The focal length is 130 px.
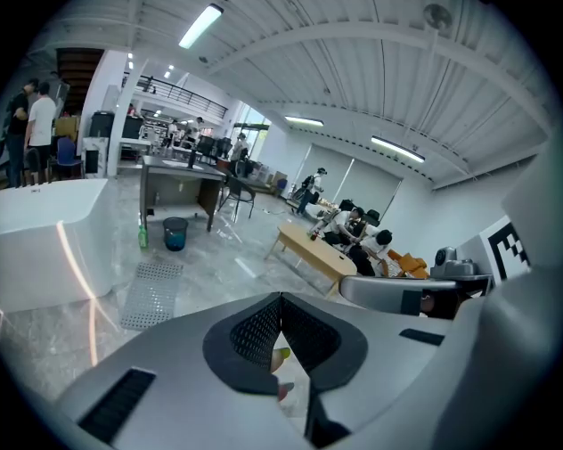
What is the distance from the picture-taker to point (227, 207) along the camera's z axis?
2558 millimetres

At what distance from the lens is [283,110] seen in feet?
10.680

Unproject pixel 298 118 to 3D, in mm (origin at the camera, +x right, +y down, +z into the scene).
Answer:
(453, -2743, 2939)

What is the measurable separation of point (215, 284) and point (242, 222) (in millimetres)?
1340

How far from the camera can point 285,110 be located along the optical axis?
328.8cm

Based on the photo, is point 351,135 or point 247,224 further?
point 351,135

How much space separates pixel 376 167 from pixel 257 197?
3.924m

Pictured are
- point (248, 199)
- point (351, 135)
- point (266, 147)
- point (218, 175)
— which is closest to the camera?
point (218, 175)

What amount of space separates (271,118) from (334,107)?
239.4 cm

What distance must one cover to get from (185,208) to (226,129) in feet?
16.802

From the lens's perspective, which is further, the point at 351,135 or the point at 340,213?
the point at 351,135

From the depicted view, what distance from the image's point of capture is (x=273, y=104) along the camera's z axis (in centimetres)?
315.6

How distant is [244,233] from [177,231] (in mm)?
982

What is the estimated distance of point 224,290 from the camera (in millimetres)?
1009

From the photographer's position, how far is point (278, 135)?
4.836 meters

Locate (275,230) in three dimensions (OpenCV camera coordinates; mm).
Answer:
(-106, 98, 2464)

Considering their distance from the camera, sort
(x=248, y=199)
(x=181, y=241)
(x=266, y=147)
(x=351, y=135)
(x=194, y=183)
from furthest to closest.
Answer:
(x=266, y=147) > (x=351, y=135) > (x=248, y=199) > (x=194, y=183) > (x=181, y=241)

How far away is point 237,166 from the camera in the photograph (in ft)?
11.369

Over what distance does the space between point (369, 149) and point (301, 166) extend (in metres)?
2.349

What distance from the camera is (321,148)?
432.6 cm

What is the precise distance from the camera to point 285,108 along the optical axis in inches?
123.28

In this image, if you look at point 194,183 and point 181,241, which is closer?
point 181,241

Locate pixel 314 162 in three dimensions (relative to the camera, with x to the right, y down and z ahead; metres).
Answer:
(1.193, -2.227, 4.518)
